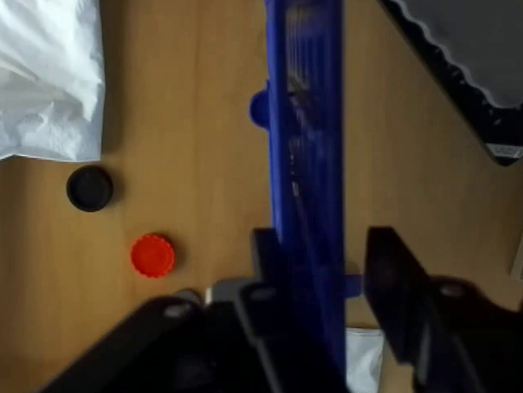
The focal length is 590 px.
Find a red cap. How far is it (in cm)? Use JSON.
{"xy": [152, 256], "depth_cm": 40.7}
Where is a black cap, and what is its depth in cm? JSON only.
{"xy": [89, 188], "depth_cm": 39.4}
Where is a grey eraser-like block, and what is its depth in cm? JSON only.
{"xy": [484, 12], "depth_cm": 32.3}
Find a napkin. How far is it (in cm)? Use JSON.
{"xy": [5, 45], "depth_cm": 37.4}
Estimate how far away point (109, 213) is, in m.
0.403
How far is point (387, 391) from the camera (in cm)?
43.7
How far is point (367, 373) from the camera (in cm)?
43.0
